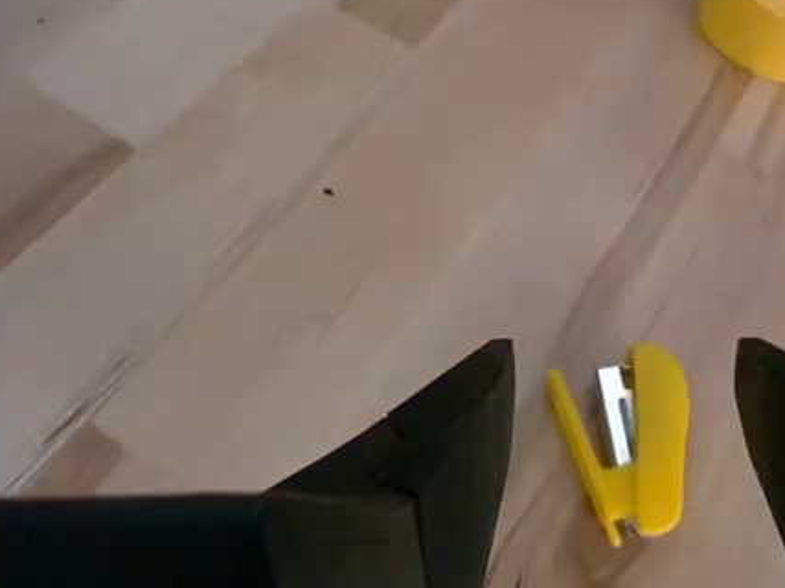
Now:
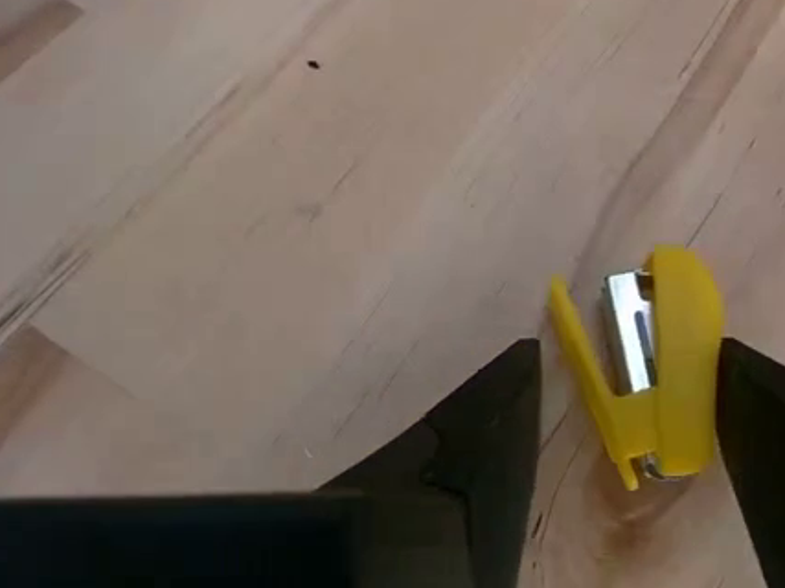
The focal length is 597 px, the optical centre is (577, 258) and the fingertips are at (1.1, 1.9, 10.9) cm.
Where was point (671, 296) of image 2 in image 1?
[647, 383]
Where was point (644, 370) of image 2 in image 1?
[626, 447]
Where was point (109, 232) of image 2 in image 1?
[158, 341]
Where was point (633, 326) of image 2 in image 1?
[617, 410]
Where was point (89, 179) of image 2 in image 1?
[140, 296]
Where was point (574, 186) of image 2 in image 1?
[547, 291]
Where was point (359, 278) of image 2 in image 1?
[366, 377]
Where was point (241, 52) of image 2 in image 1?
[266, 182]
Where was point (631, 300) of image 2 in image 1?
[615, 389]
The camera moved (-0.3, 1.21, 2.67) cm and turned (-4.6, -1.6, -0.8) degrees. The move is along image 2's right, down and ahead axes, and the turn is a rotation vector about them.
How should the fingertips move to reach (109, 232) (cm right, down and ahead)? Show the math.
Match in image 1: (158, 341)
Lens distortion: small
With the camera's turn undone = (158, 341) rotated by (4.6, 1.6, 0.8) degrees = (185, 286)
Disparity in x = 185 − 109 = 76 px
Pixels from centre = 185 − 577 = -392 px
Depth = (focal length × move right − pixels from centre × move ahead) / disparity = (597 × (-0.3) − (-392) × 2.67) / 76 = (-179.1 − (-1046.64)) / 76 = 867.54 / 76 = 11.4 cm
Right of the camera = (x − centre x) × depth / focal length = (109 − 577) × 11.4 / 597 = -8.9 cm
Down from the camera = (y − centre y) × depth / focal length = (232 − 258) × 11.4 / 597 = -0.5 cm
Offset = (right, down, depth) − fingertips = (-8.9, -0.5, 11.4) − (1.1, 1.9, 10.9) = (-10.0, -2.4, 0.5) cm
Between the fingers? no
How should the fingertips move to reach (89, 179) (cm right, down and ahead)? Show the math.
Match in image 1: (140, 296)
Lens distortion: small
With the camera's turn undone = (140, 296) rotated by (4.6, 1.6, 0.8) degrees = (166, 242)
Disparity in x = 166 − 89 = 77 px
Pixels from centre = 166 − 577 = -411 px
Depth = (focal length × move right − pixels from centre × move ahead) / disparity = (597 × (-0.3) − (-411) × 2.67) / 77 = (-179.1 − (-1097.37)) / 77 = 918.27 / 77 = 11.9 cm
Right of the camera ≈ -9.9 cm
Down from the camera ≈ -1.6 cm
Offset = (right, down, depth) − fingertips = (-9.9, -1.6, 11.9) − (1.1, 1.9, 10.9) = (-11.0, -3.5, 1.0) cm
Between the fingers? no
